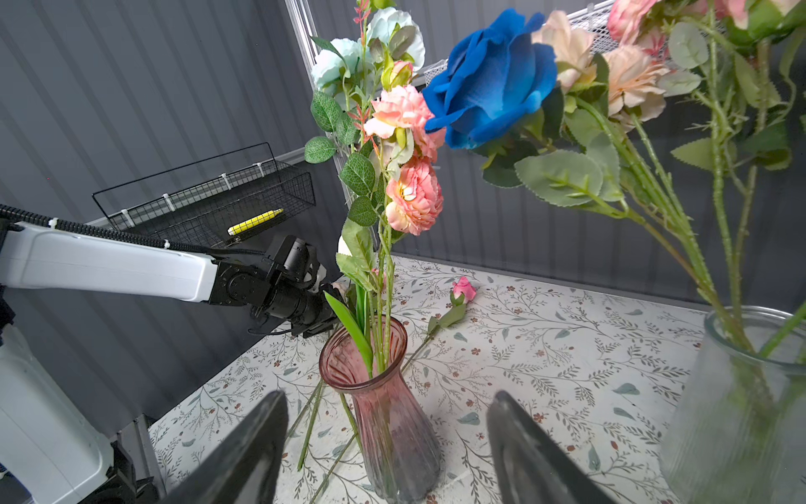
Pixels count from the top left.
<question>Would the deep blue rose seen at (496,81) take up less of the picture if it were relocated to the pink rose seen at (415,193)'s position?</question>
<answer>Yes</answer>
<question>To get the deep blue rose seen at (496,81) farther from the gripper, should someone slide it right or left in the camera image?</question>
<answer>Right</answer>
